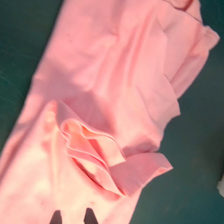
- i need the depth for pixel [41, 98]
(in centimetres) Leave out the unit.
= 16.4
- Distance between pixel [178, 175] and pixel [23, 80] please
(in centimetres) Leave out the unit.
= 33.3
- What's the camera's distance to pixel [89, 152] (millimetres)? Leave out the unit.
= 179
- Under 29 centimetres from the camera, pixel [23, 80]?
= Yes.
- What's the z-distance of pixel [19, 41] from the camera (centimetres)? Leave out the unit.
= 14.4
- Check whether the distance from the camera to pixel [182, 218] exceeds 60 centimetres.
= No.
